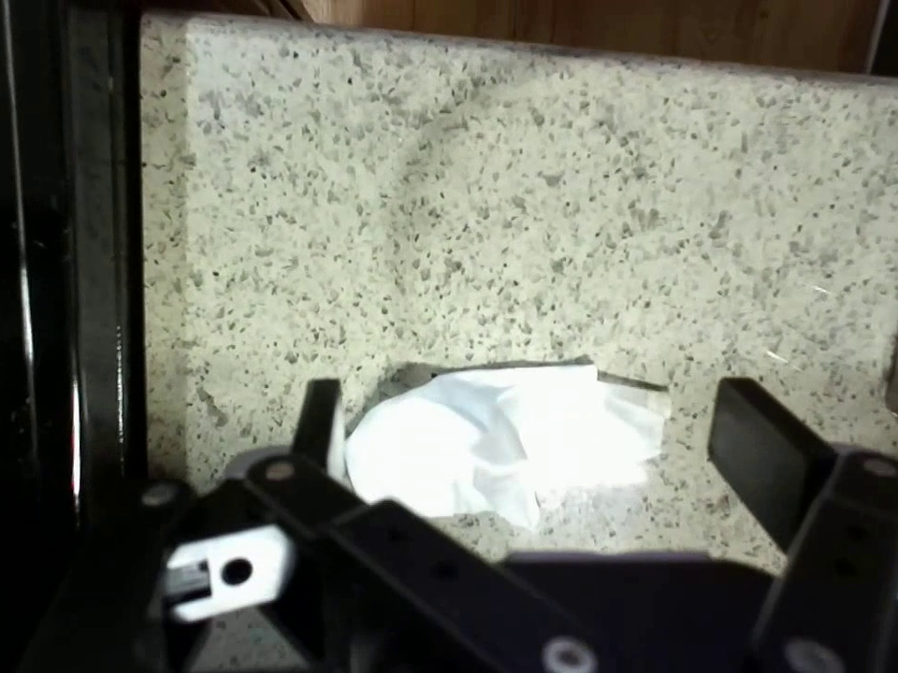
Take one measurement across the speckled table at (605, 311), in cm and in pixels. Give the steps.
Actual size ≈ 35.1 cm
Opposite edges: (145, 267), (893, 339)
Size in the image = √((893 - 145)² + (339 - 267)²) = 751 px
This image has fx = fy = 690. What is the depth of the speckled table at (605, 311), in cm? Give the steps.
Distance = focal length × actual size / size in the image = 690 × 35.1 / 751 = 32.2 cm
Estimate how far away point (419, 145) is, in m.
0.300
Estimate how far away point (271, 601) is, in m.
0.115
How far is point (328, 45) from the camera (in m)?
0.288
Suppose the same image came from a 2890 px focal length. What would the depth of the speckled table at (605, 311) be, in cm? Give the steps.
Distance = focal length × actual size / size in the image = 2890 × 35.1 / 751 = 135.1 cm
